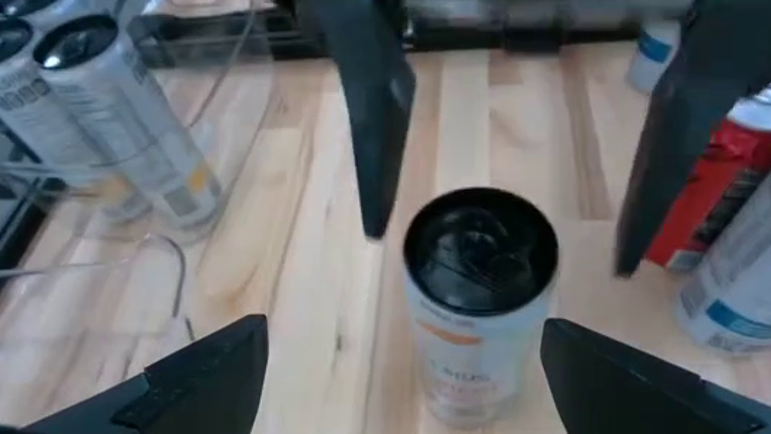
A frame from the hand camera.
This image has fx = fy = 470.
**Question:** To grab the silver can @ (93, 70), should the gripper head left or right in the camera's view?
**Answer:** Left.

**Question:** If the arm slides the red can @ (770, 120) to the left in the image, does that move it away from or toward the silver can @ (93, 70)?
**Answer:** Toward.

